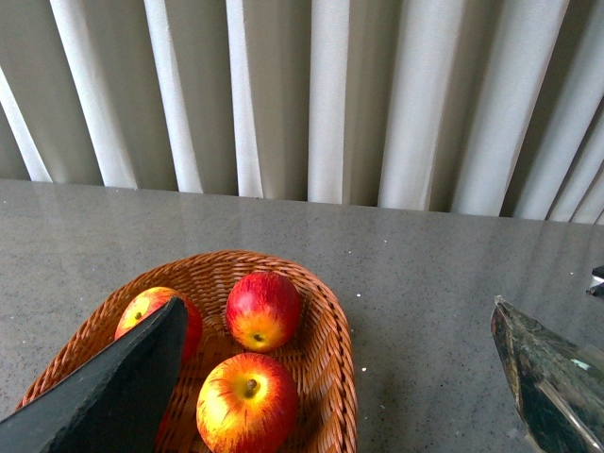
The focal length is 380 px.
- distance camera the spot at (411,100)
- About 56.6 cm
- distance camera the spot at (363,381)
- About 36.4 cm
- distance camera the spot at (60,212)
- About 65.3 cm
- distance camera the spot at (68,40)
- About 55.8 cm
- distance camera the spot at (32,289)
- About 47.6 cm
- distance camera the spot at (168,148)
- About 70.3 cm
